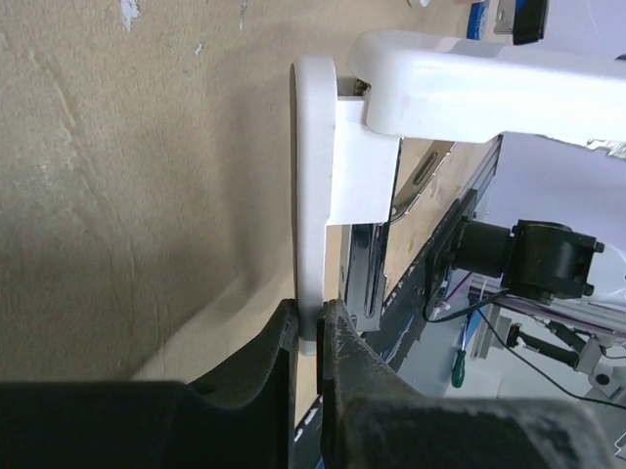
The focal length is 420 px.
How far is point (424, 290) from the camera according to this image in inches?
17.66

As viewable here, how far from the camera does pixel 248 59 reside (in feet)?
0.454

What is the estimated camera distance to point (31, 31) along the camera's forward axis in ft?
0.278

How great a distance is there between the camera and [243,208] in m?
0.155

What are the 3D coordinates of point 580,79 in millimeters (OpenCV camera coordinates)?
(67, -39, 101)

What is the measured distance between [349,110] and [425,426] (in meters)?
0.083

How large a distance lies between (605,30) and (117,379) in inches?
28.78

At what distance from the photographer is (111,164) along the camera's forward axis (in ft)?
0.348

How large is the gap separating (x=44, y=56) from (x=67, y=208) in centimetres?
3.2

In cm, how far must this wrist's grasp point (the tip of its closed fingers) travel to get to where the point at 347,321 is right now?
3.0

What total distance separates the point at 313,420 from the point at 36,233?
0.725 feet

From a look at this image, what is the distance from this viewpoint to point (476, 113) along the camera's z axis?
102 millimetres

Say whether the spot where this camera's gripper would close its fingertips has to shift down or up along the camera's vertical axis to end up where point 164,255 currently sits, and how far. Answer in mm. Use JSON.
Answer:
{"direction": "up", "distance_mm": 20}

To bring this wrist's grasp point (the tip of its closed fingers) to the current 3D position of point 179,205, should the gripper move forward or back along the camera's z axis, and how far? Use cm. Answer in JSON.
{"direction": "back", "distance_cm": 1.9}

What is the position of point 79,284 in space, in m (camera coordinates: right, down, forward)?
(-0.058, 0.013, 0.107)

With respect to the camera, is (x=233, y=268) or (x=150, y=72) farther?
(x=233, y=268)

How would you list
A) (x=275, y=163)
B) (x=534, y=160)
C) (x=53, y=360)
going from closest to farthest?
(x=53, y=360), (x=275, y=163), (x=534, y=160)

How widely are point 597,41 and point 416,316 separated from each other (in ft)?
1.627

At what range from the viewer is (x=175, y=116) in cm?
11.9

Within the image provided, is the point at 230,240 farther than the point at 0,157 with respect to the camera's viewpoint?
Yes

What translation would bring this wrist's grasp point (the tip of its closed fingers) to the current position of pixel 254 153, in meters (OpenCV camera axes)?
(-0.022, -0.055, 0.005)

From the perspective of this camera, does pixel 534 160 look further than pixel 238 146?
Yes

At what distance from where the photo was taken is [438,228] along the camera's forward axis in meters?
0.453

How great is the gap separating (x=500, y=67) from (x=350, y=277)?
7.7 centimetres

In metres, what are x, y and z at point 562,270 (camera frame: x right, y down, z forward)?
(0.264, 0.038, 0.425)

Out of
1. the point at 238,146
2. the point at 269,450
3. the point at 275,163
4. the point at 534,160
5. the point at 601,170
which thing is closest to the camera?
the point at 269,450

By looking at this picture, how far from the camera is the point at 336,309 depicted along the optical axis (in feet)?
0.427
